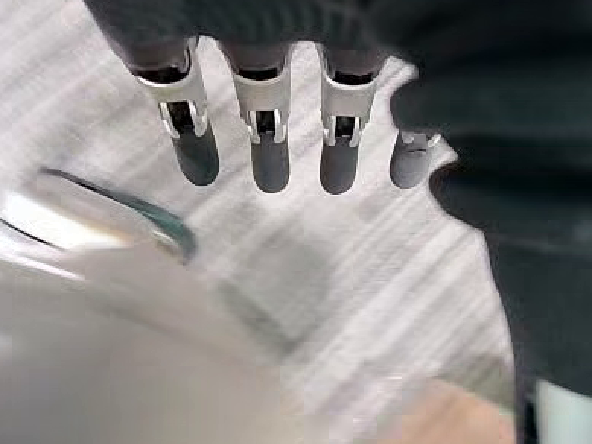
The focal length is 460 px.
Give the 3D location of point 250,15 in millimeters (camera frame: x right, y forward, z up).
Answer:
(-8, 89, 38)

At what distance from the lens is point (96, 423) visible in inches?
4.55

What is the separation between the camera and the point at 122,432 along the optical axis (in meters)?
0.116

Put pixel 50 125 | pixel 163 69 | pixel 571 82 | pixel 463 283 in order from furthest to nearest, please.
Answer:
pixel 463 283 > pixel 50 125 > pixel 163 69 > pixel 571 82

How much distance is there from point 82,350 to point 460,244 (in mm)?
604

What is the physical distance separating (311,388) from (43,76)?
0.484m

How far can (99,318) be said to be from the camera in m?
0.147

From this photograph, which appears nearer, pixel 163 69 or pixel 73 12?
pixel 163 69

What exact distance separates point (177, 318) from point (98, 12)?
3.09 inches

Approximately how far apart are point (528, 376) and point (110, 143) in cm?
54.8

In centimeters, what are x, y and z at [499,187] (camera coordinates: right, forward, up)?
(2.7, 6.0, 0.4)

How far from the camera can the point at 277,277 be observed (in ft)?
1.927

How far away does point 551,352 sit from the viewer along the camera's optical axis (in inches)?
2.37

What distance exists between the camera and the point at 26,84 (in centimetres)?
52.5

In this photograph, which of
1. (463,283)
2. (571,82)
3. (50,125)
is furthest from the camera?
(463,283)

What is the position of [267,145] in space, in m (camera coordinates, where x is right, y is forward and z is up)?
(-0.012, 0.195, 0.032)

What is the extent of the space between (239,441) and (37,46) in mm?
541

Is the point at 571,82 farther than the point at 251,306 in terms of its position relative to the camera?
No

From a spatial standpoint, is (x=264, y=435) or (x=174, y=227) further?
(x=174, y=227)

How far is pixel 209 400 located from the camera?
0.448ft

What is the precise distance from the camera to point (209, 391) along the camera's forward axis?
0.140 metres

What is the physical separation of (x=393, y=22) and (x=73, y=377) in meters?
0.118

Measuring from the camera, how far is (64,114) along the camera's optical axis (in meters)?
0.533
